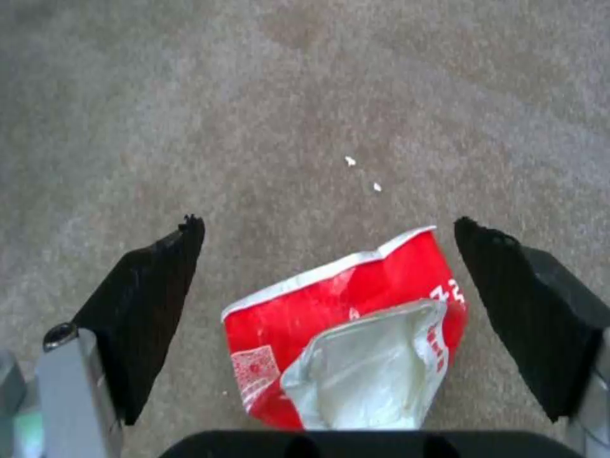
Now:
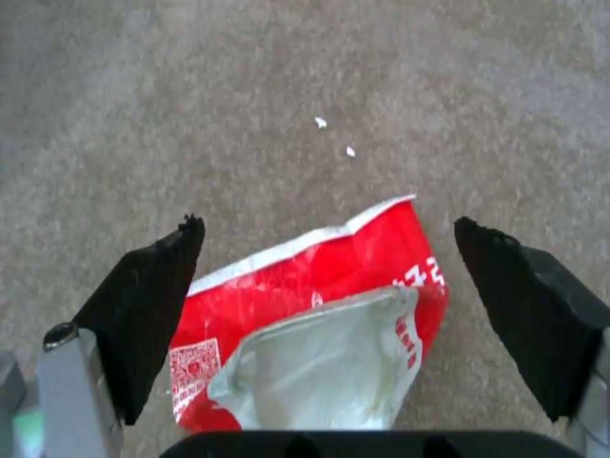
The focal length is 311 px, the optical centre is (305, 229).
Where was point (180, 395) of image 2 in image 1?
[248, 389]
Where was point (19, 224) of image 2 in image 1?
[88, 243]
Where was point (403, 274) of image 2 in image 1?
[428, 293]
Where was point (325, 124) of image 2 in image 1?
[354, 162]
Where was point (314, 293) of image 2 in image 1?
[351, 308]
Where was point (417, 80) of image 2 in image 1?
[433, 126]
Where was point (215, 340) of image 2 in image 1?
[269, 346]
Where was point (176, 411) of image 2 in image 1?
[246, 403]
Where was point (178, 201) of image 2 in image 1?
[227, 227]
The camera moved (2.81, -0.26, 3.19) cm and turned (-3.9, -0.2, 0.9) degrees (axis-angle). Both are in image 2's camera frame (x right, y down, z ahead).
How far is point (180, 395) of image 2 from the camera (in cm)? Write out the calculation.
Match in image 1: (248, 389)
Lens distortion: small, but non-square pixels can throw off triangulation
Estimated depth: about 14.6 cm
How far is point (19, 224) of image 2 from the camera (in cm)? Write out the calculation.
Match in image 1: (88, 243)
Lens distortion: small
With the camera's turn undone = (88, 243) rotated by (3.9, 0.2, -0.9) degrees = (90, 225)
Shift in x = 90 - 19 = 71 px
Pixels from centre = 90 - 305 = -215 px
Depth = (focal length * move right - pixels from centre * move ahead) / shift = (311 * 2.81 - (-215) * 3.19) / 71 = (873.91 - (-685.85)) / 71 = 1559.76 / 71 = 22.0 cm
